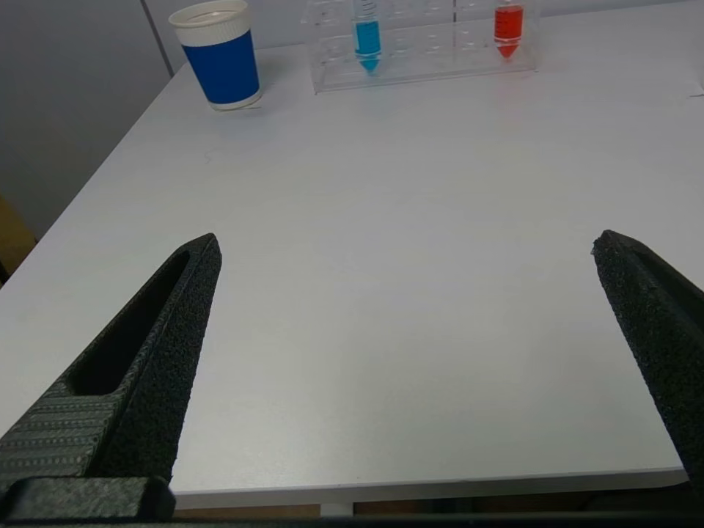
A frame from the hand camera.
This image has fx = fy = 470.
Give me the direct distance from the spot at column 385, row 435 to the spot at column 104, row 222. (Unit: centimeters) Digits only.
29.2
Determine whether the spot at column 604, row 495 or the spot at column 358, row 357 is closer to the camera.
spot at column 604, row 495
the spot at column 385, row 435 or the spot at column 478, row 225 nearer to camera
spot at column 385, row 435
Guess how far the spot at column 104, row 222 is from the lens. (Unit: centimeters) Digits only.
38.6
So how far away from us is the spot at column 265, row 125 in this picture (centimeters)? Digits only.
47.2
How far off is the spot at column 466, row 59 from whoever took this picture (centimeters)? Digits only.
49.8
